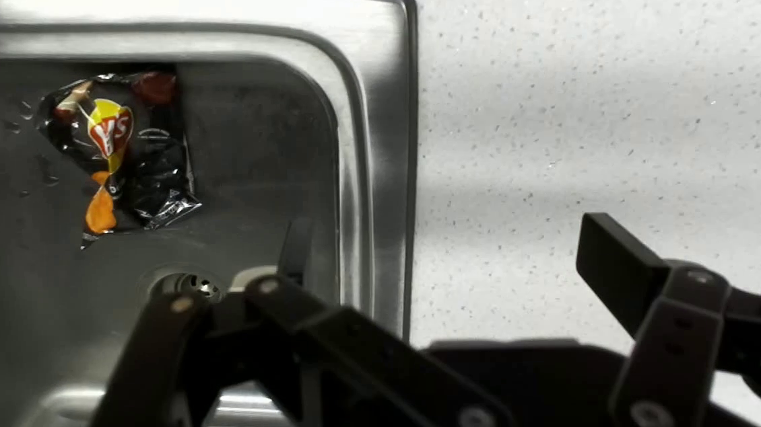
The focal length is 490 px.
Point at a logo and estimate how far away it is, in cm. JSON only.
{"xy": [112, 120], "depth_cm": 40.2}
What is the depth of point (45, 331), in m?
0.54
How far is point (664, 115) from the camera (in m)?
0.29
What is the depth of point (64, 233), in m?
0.49
